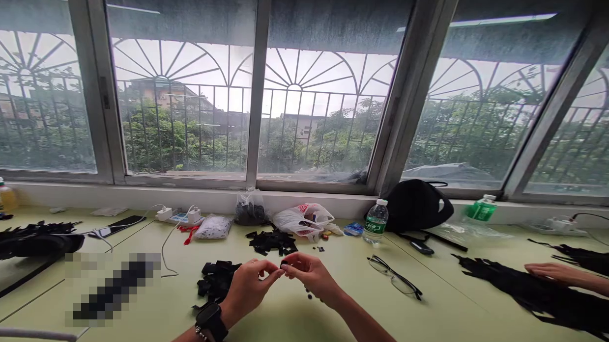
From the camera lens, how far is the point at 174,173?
921 mm

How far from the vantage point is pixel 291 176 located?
109.8cm

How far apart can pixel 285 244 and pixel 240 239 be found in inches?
6.67

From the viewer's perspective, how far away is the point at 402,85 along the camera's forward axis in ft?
2.699

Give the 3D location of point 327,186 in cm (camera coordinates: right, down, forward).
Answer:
(12.6, 11.9, 96.5)

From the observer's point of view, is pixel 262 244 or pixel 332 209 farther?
pixel 332 209

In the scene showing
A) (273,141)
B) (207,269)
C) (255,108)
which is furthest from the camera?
(273,141)

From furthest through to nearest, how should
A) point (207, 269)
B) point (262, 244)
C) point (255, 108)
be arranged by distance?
point (255, 108) > point (262, 244) > point (207, 269)

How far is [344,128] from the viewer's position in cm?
342.6

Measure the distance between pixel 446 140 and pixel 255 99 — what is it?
2.233 metres

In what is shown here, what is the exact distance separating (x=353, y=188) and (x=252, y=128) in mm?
722

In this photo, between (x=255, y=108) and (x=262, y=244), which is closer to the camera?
(x=262, y=244)

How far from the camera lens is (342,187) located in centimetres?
98.8

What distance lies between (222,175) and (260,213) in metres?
0.624

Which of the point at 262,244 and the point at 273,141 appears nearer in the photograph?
the point at 262,244

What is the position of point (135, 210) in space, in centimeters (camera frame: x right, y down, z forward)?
(-84.9, 26.8, 60.5)

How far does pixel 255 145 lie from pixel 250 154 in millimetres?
66

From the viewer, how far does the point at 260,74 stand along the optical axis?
619 mm

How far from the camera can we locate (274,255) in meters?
0.501

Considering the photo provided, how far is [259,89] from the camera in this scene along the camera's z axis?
63.6cm

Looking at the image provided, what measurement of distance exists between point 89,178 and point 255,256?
3.477ft

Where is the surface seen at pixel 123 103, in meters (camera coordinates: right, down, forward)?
(-7.150, -3.586, 4.524)

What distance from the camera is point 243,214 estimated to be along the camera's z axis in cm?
59.4
